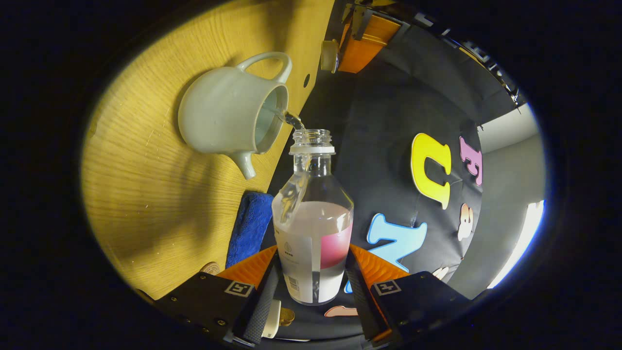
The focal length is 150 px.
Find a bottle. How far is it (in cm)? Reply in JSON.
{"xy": [312, 203], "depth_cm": 9.1}
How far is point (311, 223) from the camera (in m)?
0.09
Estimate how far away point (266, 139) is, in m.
0.11
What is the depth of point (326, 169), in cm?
10.1
